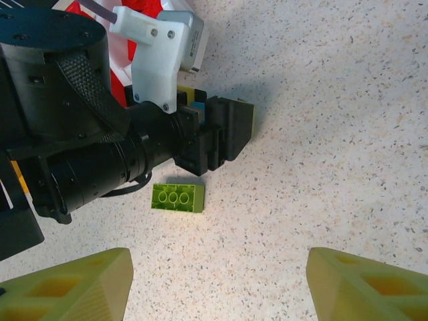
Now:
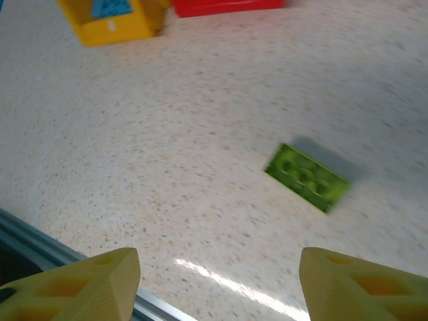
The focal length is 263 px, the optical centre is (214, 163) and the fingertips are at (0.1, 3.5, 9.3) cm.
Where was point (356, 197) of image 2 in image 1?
[212, 192]
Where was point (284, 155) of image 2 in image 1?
[159, 191]
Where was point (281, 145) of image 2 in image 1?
[153, 186]
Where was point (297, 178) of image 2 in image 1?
[170, 200]
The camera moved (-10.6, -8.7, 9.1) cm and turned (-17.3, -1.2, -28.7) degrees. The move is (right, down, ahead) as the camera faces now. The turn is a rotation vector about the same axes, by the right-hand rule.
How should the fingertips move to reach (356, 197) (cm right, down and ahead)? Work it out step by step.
Match in image 1: (212, 192)
Lens distortion: small
Without the rotation = (212, 192) rotated by (17.3, 1.2, 28.7) degrees = (223, 112)
Shift in x = 223 - 356 = -133 px
Pixels from centre = 223 - 214 = 9 px
Depth = (focal length * move right - pixels from centre * move ahead) / shift = (263 * (-10.6) - 9 * 9.1) / (-133) = (-2787.8 - 81.9) / (-133) = -2869.7 / (-133) = 21.6 cm
Right of the camera: about 11.8 cm
Down from the camera: about 2.9 cm
From the fingertips = (right, down, depth) - fingertips = (11.8, 2.9, 21.6) - (0.1, 3.5, 9.3) = (11.7, -0.6, 12.3) cm
Between the fingers? no
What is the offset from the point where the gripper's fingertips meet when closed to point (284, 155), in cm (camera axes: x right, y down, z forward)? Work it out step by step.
Match in image 1: (159, 191)
Lens distortion: small
Without the rotation = (159, 191) rotated by (17.3, 1.2, 28.7) degrees = (176, 85)
Shift in x = 176 - 284 = -108 px
Pixels from centre = 176 - 214 = -38 px
Depth = (focal length * move right - pixels from centre * move ahead) / shift = (263 * (-10.6) - (-38) * 9.1) / (-108) = (-2787.8 - (-345.8)) / (-108) = -2442 / (-108) = 22.6 cm
Right of the camera = (x - centre x) * depth / focal length = (284 - 214) * 22.6 / 263 = 6.0 cm
Down from the camera = (y - centre y) * depth / focal length = (155 - 163) * 22.6 / 263 = -0.7 cm
From the fingertips = (right, down, depth) - fingertips = (6.0, -0.7, 22.6) - (0.1, 3.5, 9.3) = (5.9, -4.2, 13.3) cm
Between the fingers? no
